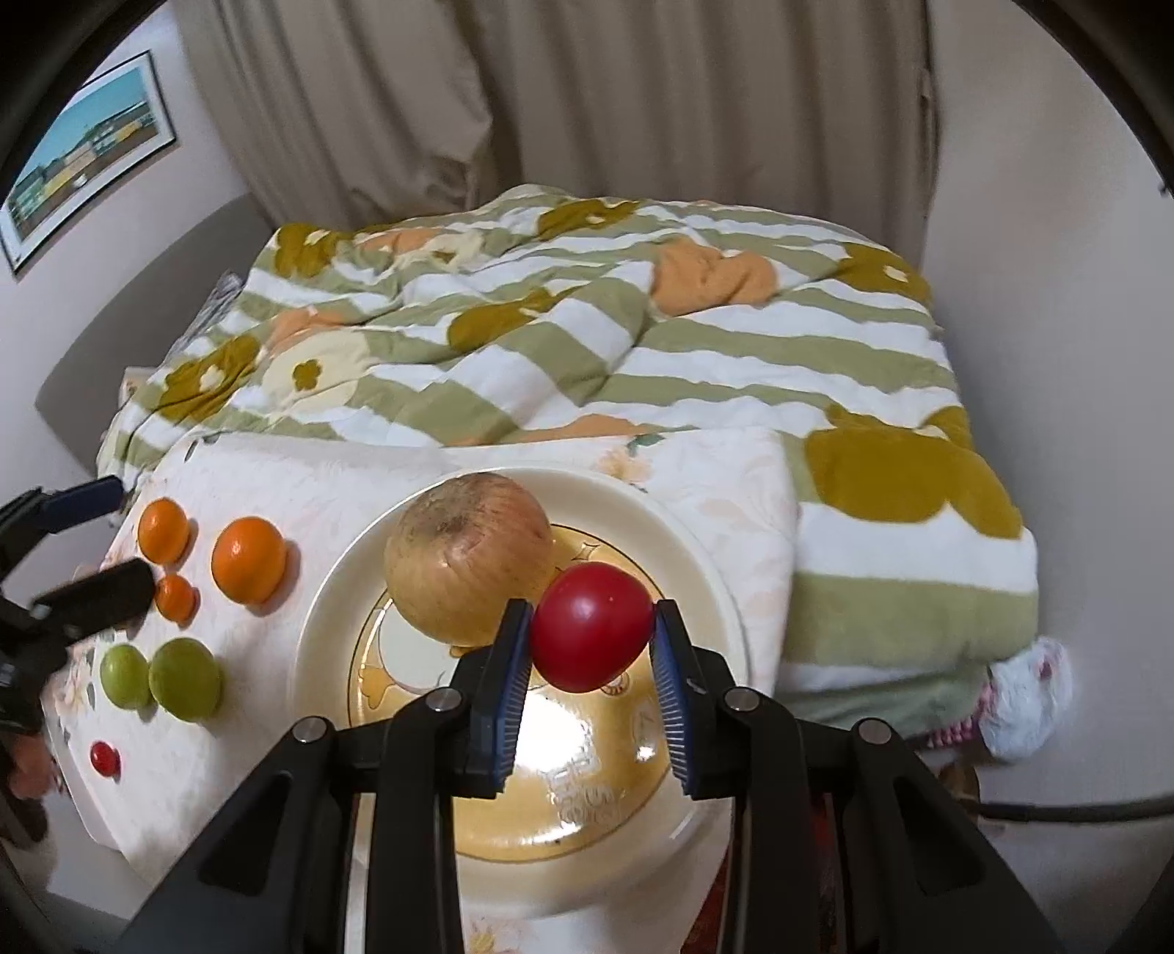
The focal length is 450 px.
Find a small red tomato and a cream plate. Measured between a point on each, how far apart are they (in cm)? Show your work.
Small red tomato: pixel (593, 617), depth: about 10.6 cm
Cream plate: pixel (593, 809), depth: about 14.7 cm
Offset in the image plane: about 9.3 cm
Depth offset = 14.7 - 10.6 = 4.1 cm
Straight-line distance = sqrt(offset in the image plane^2 + depth offset^2) = sqrt(9.3^2 + 4.1^2) = 10.2 cm
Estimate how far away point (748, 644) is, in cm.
17.1
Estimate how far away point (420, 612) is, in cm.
15.6
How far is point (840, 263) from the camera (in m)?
0.642
